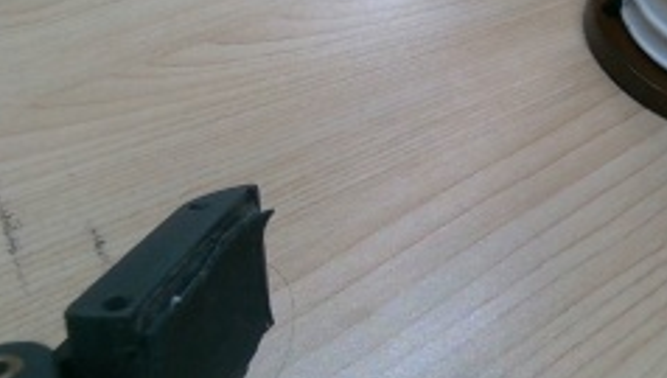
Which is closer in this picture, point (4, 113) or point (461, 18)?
point (4, 113)

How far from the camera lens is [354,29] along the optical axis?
0.801 ft

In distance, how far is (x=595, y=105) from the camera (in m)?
0.22

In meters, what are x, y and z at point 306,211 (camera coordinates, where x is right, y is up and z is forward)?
(-0.008, -0.007, 0.196)

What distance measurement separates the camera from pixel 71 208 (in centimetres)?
19.9

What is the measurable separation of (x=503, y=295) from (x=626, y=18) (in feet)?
0.42

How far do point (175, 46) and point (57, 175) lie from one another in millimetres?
65

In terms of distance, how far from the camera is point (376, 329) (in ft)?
0.57

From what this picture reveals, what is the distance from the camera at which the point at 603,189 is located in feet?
0.65

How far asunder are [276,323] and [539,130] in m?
0.11

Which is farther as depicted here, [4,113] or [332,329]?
[4,113]

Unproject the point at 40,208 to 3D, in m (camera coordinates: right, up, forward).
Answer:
(-0.086, -0.006, 0.199)

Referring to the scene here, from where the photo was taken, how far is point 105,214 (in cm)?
19.8

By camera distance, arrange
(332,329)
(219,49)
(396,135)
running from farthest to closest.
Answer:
(219,49)
(396,135)
(332,329)

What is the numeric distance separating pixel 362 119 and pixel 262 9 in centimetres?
6.9

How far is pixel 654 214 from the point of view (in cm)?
19.1

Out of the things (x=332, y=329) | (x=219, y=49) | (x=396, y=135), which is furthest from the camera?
(x=219, y=49)

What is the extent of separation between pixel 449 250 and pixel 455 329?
1.01 inches

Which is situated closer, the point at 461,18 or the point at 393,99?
the point at 393,99

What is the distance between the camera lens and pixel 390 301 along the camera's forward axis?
0.18 m

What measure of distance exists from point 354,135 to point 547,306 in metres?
0.09

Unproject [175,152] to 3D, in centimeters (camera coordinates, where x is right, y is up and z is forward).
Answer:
(-5.1, 1.2, 21.1)

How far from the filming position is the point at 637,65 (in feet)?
0.71
